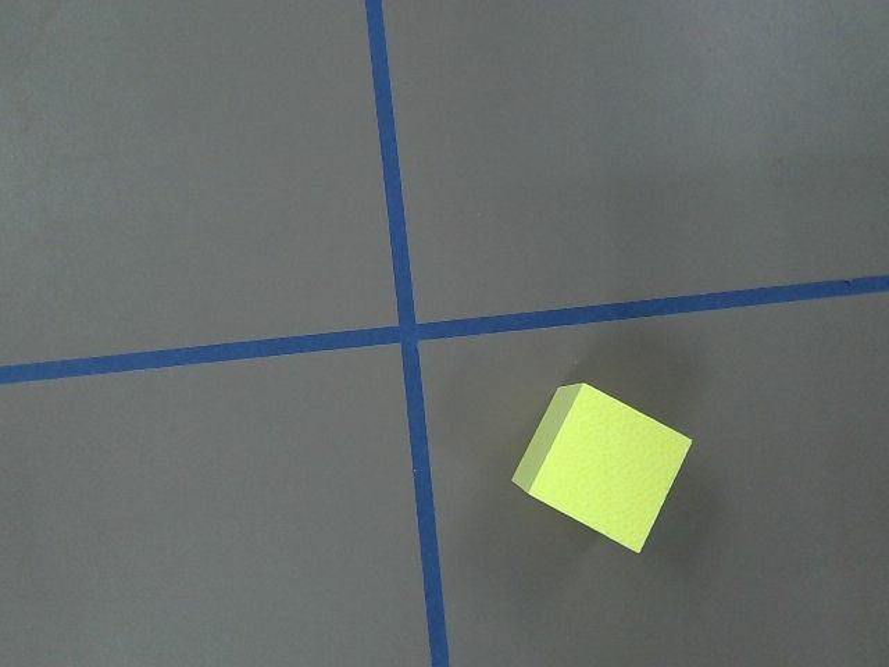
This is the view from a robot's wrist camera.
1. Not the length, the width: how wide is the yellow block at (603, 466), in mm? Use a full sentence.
The true width of the yellow block at (603, 466) is 75 millimetres.
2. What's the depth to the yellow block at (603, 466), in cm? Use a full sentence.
The yellow block at (603, 466) lies at roughly 31.1 centimetres from the camera.
